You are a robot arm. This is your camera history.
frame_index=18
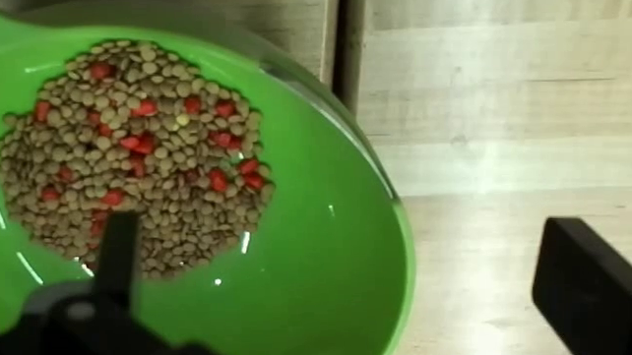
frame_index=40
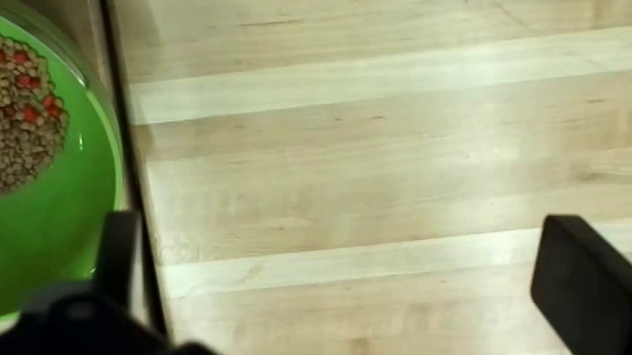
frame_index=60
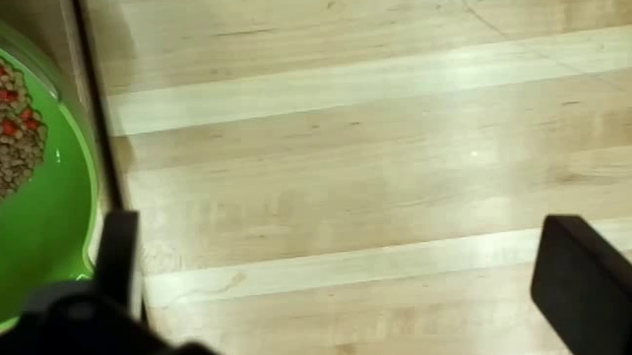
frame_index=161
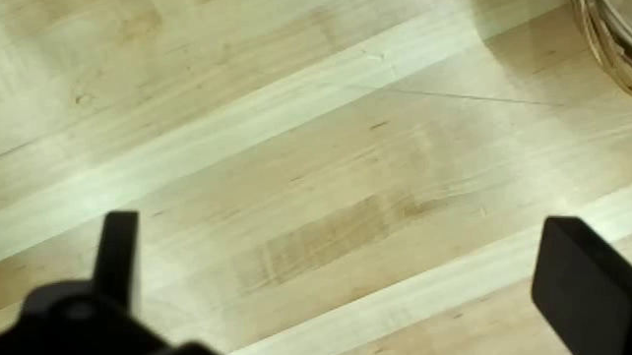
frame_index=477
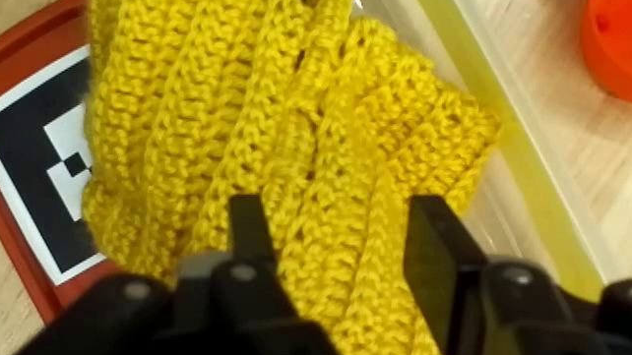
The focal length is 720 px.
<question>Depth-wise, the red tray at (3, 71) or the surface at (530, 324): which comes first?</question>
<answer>surface at (530, 324)</answer>
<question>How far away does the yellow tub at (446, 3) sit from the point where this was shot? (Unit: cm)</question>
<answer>29.3</answer>
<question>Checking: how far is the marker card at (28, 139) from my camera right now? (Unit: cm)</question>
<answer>33.6</answer>
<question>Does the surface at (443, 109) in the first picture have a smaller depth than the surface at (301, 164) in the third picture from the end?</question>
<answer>yes</answer>
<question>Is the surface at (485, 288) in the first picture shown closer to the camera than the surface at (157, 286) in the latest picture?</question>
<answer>no</answer>
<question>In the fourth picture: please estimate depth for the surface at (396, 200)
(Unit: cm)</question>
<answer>41.2</answer>
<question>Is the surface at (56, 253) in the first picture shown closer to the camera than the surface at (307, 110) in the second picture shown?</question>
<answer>yes</answer>
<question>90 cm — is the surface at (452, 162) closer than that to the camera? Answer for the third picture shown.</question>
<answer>yes</answer>
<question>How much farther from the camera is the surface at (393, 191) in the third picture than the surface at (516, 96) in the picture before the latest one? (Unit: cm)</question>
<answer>6.6</answer>
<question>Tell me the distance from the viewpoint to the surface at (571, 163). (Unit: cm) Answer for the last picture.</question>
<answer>34.2</answer>
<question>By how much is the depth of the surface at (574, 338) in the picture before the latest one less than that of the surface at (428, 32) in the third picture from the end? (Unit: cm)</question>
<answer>27.3</answer>
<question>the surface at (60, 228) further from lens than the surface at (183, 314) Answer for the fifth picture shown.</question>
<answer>yes</answer>
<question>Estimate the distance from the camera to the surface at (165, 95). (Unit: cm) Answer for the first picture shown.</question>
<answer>27.1</answer>
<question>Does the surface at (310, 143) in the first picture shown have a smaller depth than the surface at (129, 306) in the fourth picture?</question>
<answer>no</answer>
